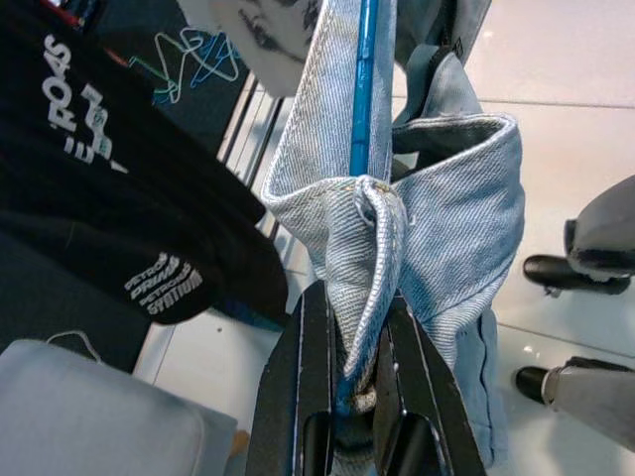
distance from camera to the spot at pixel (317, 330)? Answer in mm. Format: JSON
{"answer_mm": 78}
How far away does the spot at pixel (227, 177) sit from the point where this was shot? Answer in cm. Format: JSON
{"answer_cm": 73.5}
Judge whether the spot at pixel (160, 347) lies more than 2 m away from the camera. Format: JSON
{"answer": false}
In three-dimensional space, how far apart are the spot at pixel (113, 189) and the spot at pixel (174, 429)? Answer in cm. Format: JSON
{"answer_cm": 45.4}
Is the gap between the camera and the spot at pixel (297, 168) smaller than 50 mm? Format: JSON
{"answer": false}
